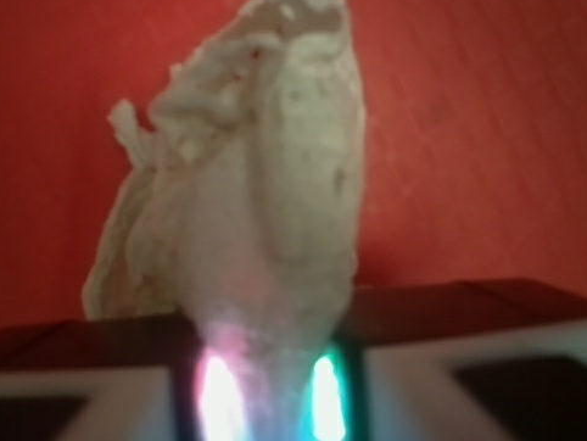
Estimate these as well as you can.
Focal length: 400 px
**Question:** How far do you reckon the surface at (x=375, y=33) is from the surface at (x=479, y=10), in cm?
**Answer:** 2.5 cm

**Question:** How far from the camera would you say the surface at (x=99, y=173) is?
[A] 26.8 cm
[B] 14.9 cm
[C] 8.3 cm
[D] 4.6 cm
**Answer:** C

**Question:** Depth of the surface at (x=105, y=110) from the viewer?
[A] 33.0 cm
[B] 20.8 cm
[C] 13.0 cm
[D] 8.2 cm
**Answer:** D

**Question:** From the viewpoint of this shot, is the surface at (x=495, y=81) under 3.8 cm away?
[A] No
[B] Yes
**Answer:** A

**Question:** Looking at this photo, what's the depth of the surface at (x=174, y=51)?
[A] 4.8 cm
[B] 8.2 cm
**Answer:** B

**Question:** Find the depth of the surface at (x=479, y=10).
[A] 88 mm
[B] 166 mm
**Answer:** A

